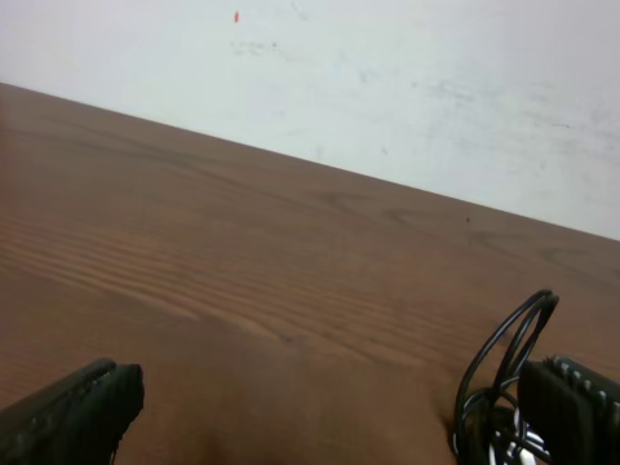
Q: Distance of the spot at 500,124 from the lens? Use a full sentence.
A: By my estimate, the spot at 500,124 is 55.3 cm from the camera.
Q: Let me know the depth of the spot at 446,193. Tell me briefly.
A: The depth of the spot at 446,193 is 61.4 cm.
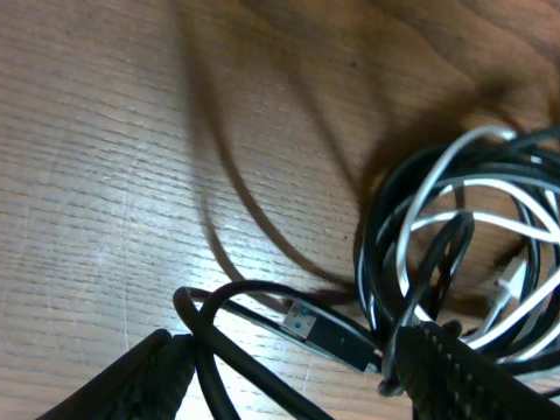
Q: Distance of the spot at 25,292 from the lens? Use a full sentence.
A: By my estimate, the spot at 25,292 is 15.3 cm from the camera.
Q: Let me know the depth of the spot at 53,274. Tell me briefly.
A: The depth of the spot at 53,274 is 15.1 cm.
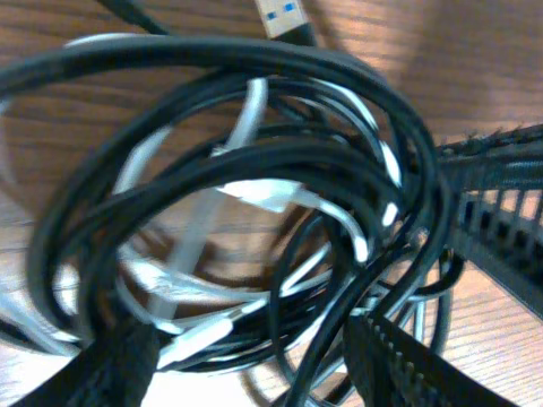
Q: Distance of the spot at 470,72 from the lens? Use a full sentence.
A: By my estimate, the spot at 470,72 is 16.5 cm from the camera.
Q: Let me know the depth of the spot at 194,182. Tell me briefly.
A: The depth of the spot at 194,182 is 8.5 cm.
